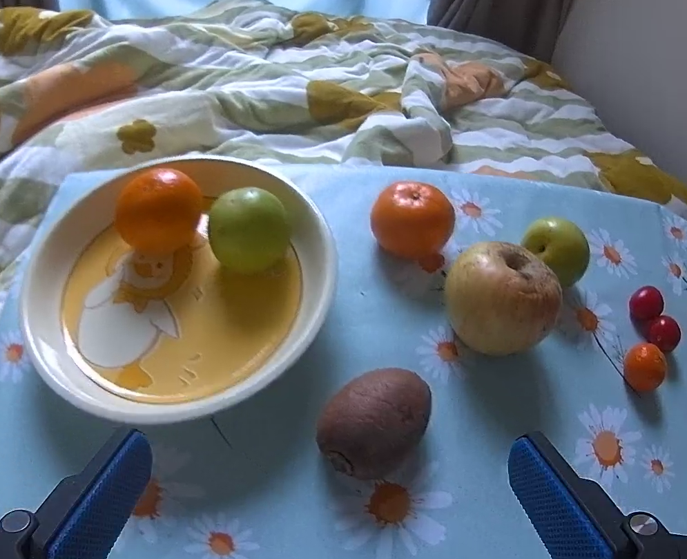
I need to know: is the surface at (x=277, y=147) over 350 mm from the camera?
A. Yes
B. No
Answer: A
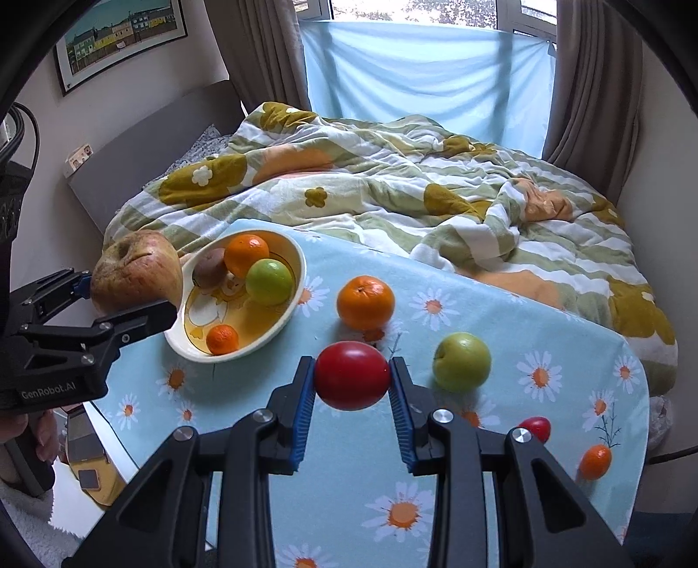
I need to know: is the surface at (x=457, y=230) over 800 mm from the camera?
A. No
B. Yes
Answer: A
